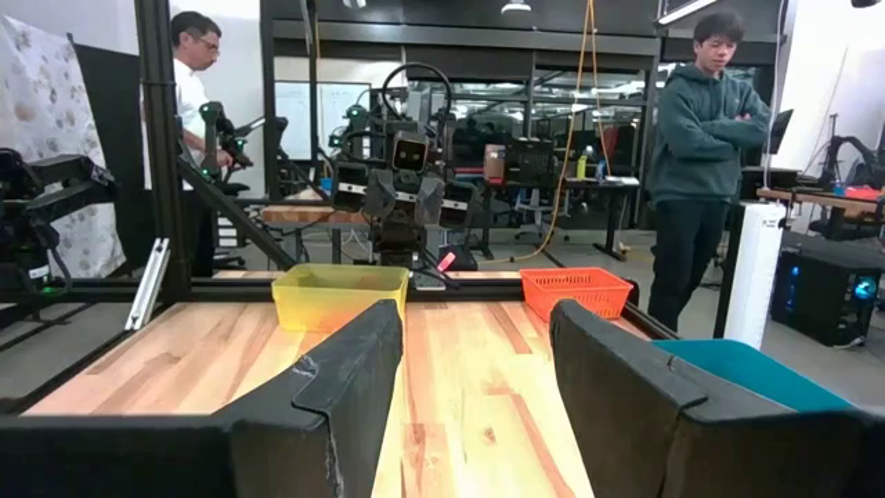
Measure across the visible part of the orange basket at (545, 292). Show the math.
Real size: about 15.7 cm
Opposite edges: (525, 296), (627, 292)
Size in pixels = sqrt((627 - 525)^2 + (296 - 292)^2) = 102 px
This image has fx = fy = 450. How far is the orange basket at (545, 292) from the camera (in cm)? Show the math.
Distance = focal length * real size / size in pixels = 450 * 15.7 / 102 = 69.3 cm
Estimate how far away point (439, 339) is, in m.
0.625
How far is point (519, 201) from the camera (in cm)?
413.9
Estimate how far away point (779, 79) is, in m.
3.826
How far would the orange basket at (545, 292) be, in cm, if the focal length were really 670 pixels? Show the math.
Distance = focal length * real size / size in pixels = 670 * 15.7 / 102 = 103.1 cm
